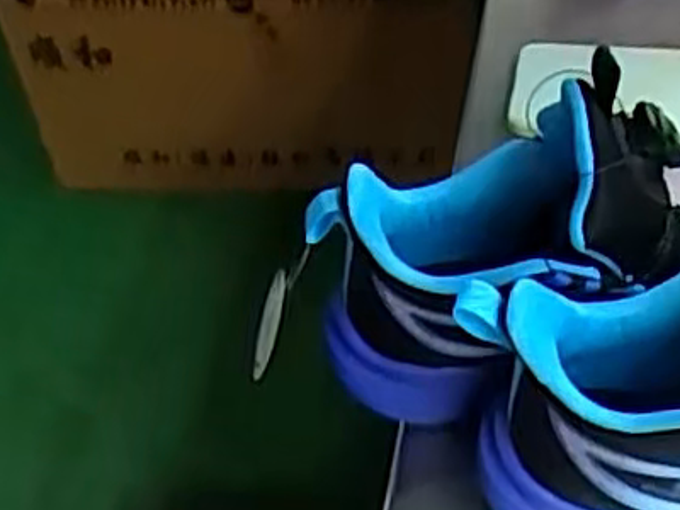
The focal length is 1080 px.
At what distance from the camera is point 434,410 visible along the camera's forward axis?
469 mm

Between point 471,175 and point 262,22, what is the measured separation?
992 millimetres

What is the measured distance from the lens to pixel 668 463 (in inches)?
14.64

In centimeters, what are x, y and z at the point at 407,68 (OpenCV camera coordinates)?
(9.0, -25.0, 144.0)

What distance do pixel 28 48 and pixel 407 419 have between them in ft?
4.16

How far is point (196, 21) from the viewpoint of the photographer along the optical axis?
144.4 centimetres

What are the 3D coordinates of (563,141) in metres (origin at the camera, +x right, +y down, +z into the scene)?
(0.090, -0.045, 0.431)

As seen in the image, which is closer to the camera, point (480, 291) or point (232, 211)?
point (480, 291)

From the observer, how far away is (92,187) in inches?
67.75

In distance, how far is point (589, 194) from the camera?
37.9 centimetres

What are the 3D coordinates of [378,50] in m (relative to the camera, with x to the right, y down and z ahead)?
(0.051, -0.273, 1.430)

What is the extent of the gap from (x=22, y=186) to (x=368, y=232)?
1487 mm

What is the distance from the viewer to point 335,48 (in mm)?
1442

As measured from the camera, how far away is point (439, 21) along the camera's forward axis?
1366 mm

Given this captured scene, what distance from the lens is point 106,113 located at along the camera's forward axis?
160.5 centimetres

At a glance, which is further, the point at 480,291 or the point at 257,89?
the point at 257,89

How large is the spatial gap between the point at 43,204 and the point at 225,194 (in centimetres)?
35.1

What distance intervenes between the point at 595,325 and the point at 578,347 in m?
0.01

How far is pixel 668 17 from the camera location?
25.95 inches

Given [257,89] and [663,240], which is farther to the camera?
[257,89]

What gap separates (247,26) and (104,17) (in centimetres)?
21.0
